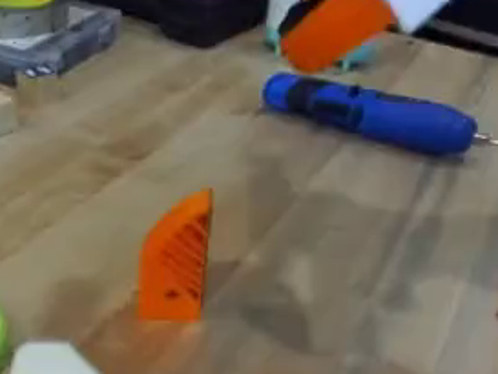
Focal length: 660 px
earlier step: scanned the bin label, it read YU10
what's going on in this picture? a wooden tabletop holds an upright orange slotted piece and a handheld tool with a metal tip, with some blurry items around the edges.
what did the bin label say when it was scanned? the bin label read YU10.
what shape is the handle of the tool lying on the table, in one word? cylindrical
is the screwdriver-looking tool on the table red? no, it's blue
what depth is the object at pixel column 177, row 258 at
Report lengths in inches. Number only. 15.7
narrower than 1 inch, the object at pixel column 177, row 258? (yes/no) no
